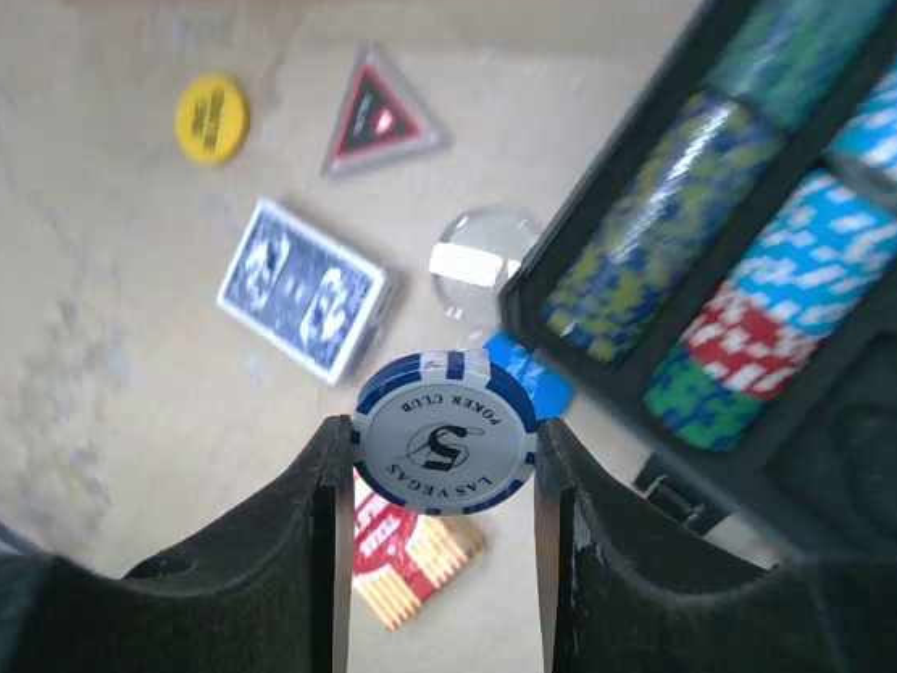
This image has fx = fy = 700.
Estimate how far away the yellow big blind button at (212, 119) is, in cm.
40.6
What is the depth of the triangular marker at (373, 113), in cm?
37.6
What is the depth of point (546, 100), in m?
0.334
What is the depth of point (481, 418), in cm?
14.2
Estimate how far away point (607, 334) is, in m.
0.265
